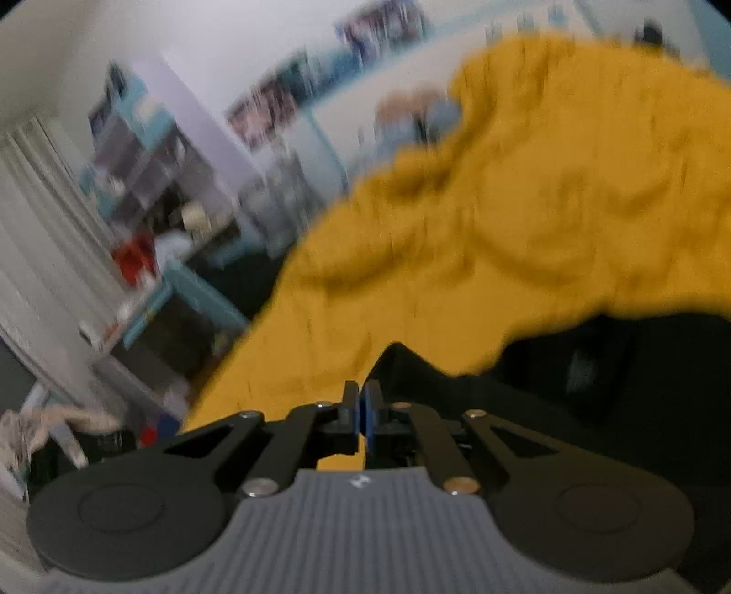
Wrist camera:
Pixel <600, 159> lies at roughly 40.2 cm from the camera.
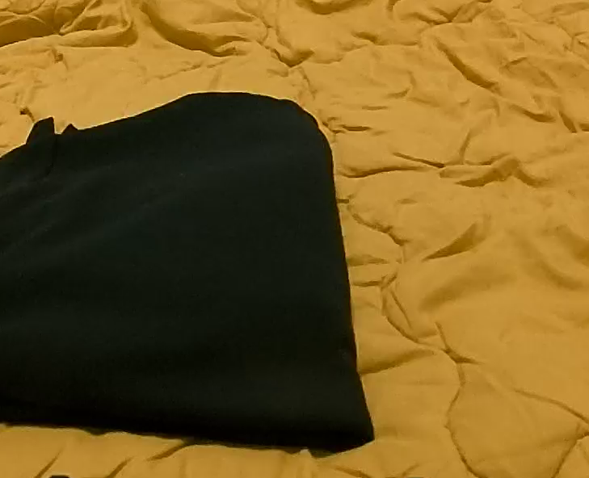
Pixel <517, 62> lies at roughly 62.7 cm from the camera.
